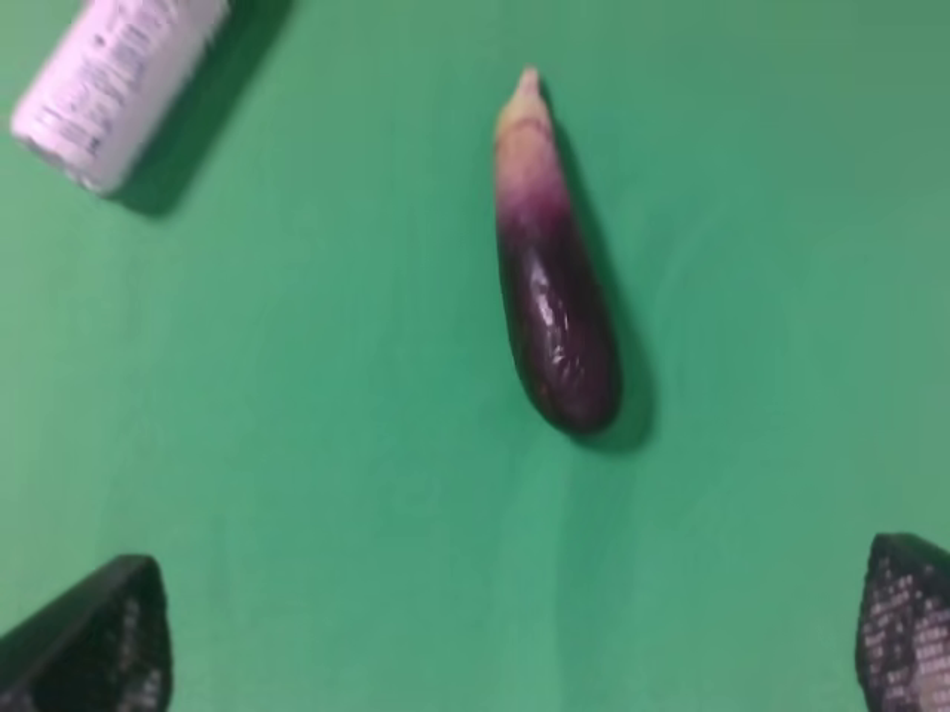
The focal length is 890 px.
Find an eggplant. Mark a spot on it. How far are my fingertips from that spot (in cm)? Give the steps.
Where the fingertips would meet: at (507, 592), depth ≈ 12.0 cm
Eggplant: at (561, 337), depth ≈ 35.0 cm
Ahead = object depth − fingertip depth = 35.0 − 12.0 = 23.0 cm
Right of the fingertips ≈ 3.0 cm
Down from the fingertips ≈ -4.1 cm
Total distance = √(ahead² + right² + down²) = √(23.0² + 3.0² + (-4.1)²) = 23.6 cm
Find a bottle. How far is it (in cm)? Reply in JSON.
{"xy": [91, 114], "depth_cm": 36.7}
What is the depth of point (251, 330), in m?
0.392
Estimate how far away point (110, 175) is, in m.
0.383
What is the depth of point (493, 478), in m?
0.375
